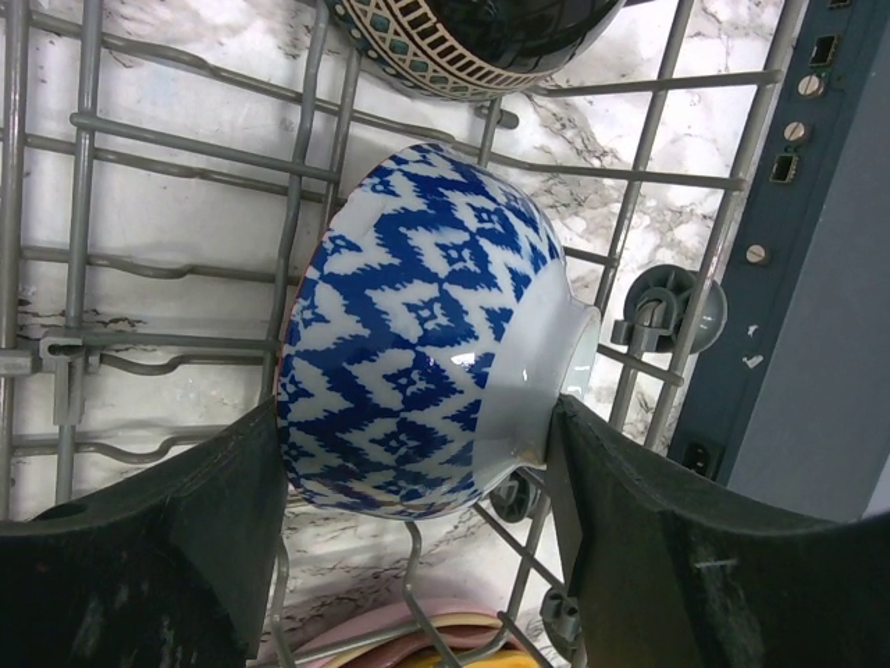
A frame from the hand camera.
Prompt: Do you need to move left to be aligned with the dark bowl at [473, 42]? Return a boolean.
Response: False

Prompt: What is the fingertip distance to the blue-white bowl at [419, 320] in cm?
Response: 4.3 cm

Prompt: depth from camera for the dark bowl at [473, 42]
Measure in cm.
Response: 14.8 cm

